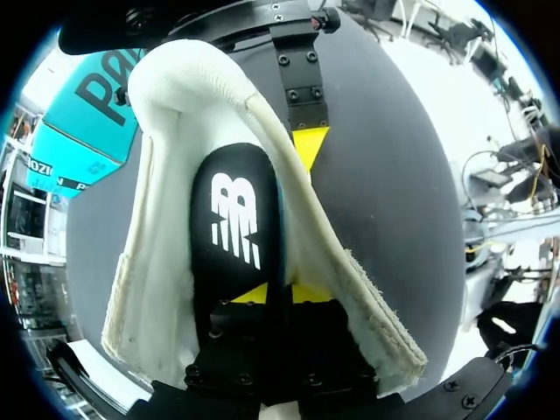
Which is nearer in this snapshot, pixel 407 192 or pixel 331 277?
pixel 331 277

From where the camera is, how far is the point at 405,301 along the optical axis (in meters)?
0.115

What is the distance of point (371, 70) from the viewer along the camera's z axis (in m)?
0.156

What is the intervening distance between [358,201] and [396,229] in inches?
1.57

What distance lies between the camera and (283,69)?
0.070m

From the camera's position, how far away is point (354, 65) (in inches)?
6.28

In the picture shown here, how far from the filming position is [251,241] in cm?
11.9

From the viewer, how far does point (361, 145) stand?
0.463 ft

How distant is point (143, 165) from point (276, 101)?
14.2cm

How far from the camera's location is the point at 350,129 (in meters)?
0.145

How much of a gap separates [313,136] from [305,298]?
0.282ft

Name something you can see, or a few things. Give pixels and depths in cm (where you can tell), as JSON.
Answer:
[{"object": "black insole", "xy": [234, 220], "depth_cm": 11.8}, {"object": "shoe", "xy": [158, 263]}, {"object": "shoebox wall", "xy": [88, 122]}]

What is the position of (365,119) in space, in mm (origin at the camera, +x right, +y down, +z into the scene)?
(79, -91, 145)

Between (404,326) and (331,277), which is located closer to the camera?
(331,277)

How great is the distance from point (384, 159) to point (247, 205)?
0.120 meters

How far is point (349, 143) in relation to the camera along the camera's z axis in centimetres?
14.3

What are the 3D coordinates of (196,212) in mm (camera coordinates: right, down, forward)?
(-58, -2, 116)

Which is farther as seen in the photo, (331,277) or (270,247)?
(270,247)
